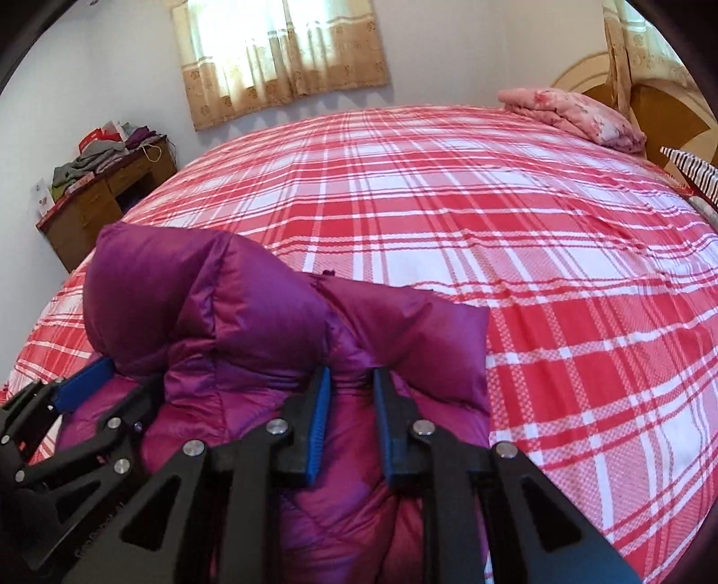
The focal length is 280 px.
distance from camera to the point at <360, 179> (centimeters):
33.6
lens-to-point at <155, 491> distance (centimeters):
4.6
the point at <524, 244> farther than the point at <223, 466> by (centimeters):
13.5
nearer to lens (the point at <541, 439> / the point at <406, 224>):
point at <541, 439>
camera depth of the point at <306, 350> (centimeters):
11.3
